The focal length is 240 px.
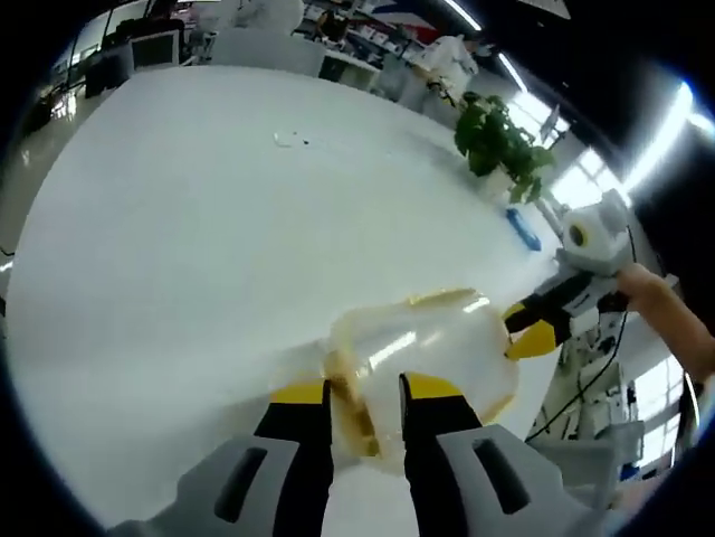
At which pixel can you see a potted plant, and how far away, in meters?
(499, 140), 0.515 meters

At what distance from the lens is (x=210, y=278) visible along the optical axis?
6.81 inches

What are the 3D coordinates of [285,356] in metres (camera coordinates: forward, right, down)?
(0.172, -0.063, 0.070)

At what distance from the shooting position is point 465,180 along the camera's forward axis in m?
0.677

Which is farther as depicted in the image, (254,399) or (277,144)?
(277,144)

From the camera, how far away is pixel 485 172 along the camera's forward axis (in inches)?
24.12

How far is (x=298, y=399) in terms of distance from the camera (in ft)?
0.277

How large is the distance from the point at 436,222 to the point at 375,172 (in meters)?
0.140

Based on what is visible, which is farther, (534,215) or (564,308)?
(534,215)

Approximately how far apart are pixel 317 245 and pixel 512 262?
0.489m

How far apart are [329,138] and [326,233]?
0.839 feet

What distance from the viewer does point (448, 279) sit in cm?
32.9

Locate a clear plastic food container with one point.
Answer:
(430,346)

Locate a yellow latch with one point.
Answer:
(356,416)

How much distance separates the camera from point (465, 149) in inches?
25.97

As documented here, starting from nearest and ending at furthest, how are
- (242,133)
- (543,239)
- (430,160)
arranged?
1. (242,133)
2. (430,160)
3. (543,239)

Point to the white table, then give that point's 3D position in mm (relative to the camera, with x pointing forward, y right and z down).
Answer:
[225,225], at (206, -140, -43)

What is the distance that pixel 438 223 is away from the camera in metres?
0.406

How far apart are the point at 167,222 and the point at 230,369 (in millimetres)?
159

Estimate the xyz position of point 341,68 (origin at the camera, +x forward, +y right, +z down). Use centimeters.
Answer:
(260.0, -35.0, -298.0)

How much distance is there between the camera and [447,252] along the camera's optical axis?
367 millimetres
